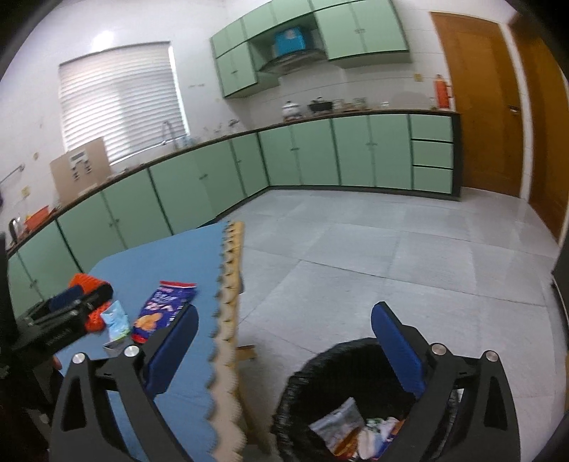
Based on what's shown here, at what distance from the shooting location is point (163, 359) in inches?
2.65

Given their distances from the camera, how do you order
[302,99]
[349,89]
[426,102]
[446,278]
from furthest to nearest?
[302,99] > [349,89] > [426,102] > [446,278]

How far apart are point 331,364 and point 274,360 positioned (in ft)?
1.258

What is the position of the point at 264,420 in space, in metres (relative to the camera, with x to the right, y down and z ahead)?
(-0.061, 0.533, 0.495)

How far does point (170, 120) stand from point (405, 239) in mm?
2491

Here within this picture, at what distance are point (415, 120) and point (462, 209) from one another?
81.1cm

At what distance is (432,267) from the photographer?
35.98 inches

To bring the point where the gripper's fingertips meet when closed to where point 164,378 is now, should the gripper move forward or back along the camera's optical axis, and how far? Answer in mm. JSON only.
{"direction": "back", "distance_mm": 64}

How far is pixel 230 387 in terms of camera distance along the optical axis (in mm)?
181

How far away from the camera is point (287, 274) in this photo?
1128mm

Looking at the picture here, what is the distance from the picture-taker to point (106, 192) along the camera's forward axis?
1164 mm

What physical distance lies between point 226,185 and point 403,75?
2195mm

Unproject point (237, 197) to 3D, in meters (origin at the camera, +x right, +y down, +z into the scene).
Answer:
(-0.494, -0.469, 2.225)

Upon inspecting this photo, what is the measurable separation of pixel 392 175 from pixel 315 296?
1391 mm

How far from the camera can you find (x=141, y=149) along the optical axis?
1.717 meters

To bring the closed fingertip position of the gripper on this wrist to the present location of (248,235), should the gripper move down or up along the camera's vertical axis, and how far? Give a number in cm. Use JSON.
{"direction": "up", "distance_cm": 9.1}

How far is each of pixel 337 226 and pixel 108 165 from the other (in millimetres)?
1883

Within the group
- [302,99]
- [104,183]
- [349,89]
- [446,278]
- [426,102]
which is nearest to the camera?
[446,278]

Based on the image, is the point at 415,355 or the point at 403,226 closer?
the point at 415,355

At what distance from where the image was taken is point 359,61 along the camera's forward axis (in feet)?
4.838

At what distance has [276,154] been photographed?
2.311 metres

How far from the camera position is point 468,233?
1.048 m

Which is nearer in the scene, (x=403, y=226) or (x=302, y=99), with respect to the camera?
(x=403, y=226)

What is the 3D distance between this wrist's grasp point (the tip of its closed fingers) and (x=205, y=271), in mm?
275

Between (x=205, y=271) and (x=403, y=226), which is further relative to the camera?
(x=403, y=226)

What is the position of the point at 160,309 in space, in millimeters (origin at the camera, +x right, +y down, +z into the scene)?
(-186, 100, 279)

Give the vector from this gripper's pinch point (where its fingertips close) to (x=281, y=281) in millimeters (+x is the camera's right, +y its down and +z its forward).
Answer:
(-18, 159, 957)
